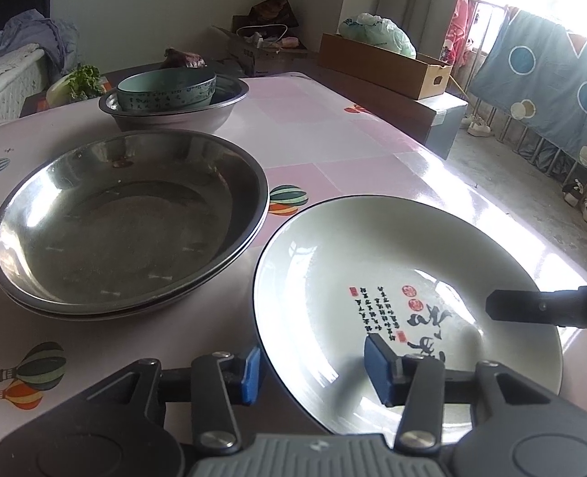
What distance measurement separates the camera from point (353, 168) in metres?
0.332

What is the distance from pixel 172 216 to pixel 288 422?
0.541 ft

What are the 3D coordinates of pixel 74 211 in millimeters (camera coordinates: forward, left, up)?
(226, 172, 24)

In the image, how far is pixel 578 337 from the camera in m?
0.199

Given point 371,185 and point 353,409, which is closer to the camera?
point 353,409

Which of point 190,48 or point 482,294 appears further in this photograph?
point 190,48

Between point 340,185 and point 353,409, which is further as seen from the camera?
point 340,185

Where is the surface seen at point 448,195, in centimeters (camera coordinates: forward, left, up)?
(32.0, -15.7, 4.6)

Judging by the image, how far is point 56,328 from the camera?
0.517 ft

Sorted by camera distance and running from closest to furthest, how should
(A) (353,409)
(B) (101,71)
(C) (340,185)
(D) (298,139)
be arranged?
(A) (353,409) < (C) (340,185) < (D) (298,139) < (B) (101,71)

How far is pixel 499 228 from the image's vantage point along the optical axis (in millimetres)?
292

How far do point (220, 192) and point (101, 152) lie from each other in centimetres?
11.6

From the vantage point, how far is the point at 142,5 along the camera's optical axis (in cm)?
134.7

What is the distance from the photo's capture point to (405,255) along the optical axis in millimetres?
215

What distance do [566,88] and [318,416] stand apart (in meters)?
2.456

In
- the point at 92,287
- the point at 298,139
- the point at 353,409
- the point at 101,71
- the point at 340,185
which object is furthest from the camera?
the point at 101,71

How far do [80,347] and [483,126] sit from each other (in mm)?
2589

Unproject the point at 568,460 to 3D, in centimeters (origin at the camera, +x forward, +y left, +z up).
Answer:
(3.7, -5.1, -4.1)

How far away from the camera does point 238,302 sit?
0.631 feet

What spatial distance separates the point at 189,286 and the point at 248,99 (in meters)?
0.377

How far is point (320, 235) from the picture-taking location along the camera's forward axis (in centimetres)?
20.4

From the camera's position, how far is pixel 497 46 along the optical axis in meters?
1.831

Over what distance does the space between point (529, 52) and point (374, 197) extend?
244.2cm
